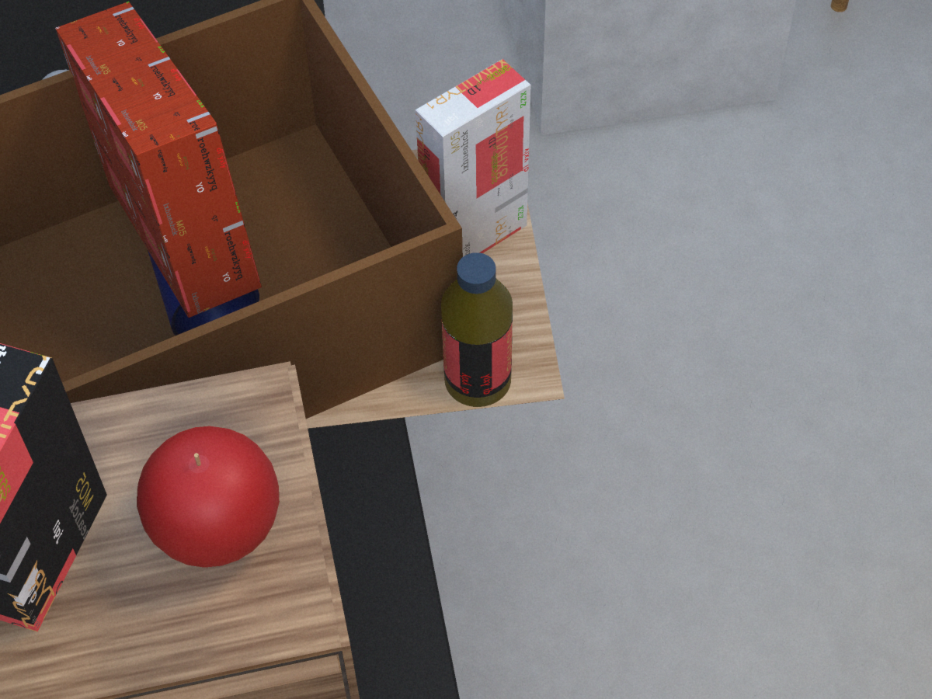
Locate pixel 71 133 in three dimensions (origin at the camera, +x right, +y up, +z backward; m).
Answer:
(-0.339, 0.185, -1.423)

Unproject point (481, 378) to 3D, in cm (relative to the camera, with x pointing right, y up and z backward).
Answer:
(1.3, -2.4, -135.4)

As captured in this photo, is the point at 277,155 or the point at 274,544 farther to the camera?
the point at 277,155

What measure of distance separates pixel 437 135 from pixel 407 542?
0.325 m

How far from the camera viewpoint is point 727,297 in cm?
249.4

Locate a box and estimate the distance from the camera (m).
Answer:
[161,158], 1.219 m

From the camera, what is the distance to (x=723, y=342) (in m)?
2.449

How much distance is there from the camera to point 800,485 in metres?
2.313

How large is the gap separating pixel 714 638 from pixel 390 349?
0.987 m

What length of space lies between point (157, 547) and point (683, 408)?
1472mm

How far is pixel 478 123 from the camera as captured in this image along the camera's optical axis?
1.331m

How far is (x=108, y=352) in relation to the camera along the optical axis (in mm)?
1422

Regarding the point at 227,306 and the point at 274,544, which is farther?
the point at 227,306

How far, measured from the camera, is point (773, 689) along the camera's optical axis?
7.045 feet

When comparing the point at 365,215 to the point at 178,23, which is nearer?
the point at 365,215

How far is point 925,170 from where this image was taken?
8.613ft

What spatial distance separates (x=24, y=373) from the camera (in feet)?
2.910

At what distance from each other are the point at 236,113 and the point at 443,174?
0.251 metres
